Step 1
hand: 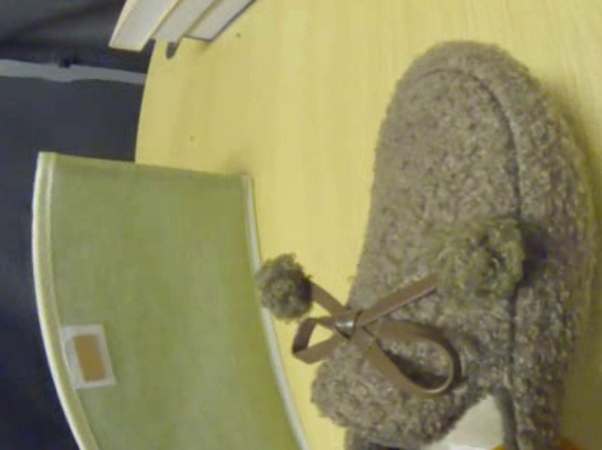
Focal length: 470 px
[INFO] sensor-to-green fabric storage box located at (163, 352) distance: 298 mm.
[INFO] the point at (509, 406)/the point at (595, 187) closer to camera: The point at (509, 406).
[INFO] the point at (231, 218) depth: 360 mm.
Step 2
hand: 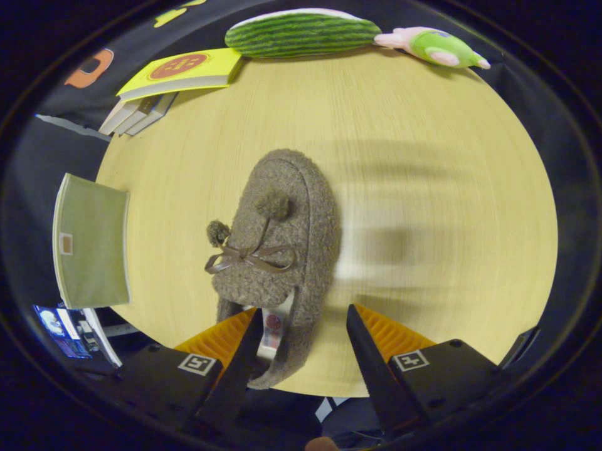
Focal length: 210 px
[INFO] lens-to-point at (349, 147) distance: 197 mm.
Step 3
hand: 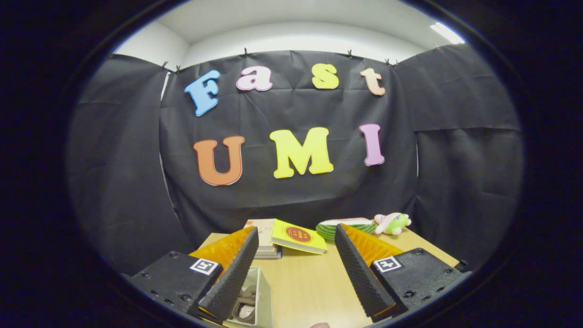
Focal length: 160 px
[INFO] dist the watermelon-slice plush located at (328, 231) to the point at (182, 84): 1423 mm.
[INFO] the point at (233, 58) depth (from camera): 791 mm.
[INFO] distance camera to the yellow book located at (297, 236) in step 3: 615 mm.
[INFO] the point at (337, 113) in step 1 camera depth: 292 mm.
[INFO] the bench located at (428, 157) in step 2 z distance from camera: 170 mm.
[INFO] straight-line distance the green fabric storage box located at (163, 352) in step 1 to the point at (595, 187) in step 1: 276 mm.
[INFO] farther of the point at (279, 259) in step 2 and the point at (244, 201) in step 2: The point at (244, 201) in step 2.
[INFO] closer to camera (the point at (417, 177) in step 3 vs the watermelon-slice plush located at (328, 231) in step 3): The watermelon-slice plush located at (328, 231) in step 3.
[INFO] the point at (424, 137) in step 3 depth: 868 mm.
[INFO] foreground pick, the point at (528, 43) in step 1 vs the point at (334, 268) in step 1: The point at (528, 43) in step 1.
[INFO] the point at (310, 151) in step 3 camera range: 892 mm.
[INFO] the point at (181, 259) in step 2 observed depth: 247 mm.
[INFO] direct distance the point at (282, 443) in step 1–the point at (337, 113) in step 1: 262 mm.
